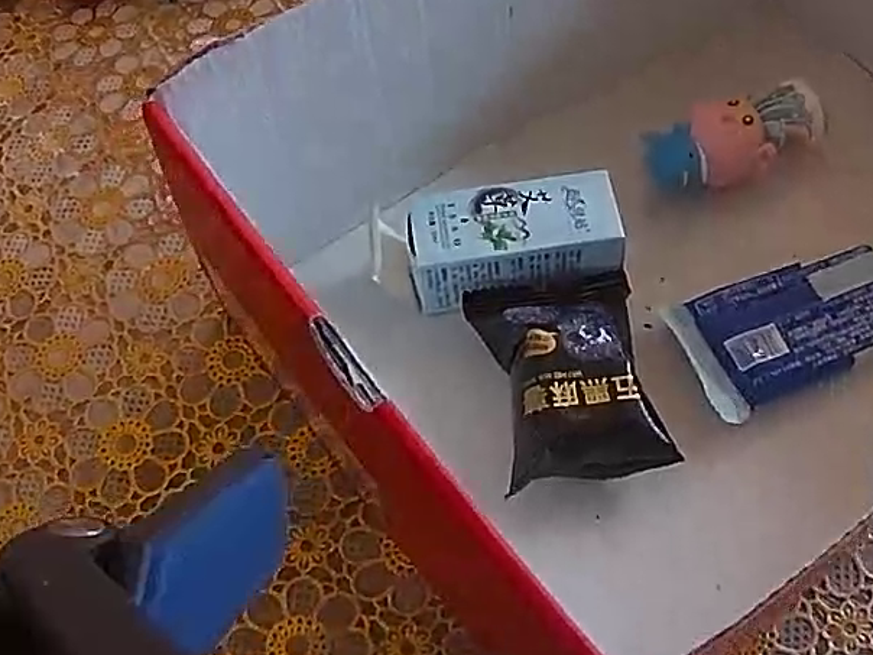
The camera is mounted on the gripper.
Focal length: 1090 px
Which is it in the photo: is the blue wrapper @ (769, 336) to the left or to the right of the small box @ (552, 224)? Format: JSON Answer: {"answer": "right"}
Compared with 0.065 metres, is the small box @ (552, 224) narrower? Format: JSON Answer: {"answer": true}
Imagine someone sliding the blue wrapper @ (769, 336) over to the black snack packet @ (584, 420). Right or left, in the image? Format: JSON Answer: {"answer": "left"}
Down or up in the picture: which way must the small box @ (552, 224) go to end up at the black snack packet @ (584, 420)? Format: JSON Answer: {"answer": "down"}
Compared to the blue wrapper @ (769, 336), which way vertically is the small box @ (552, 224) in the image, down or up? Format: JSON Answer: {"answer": "up"}
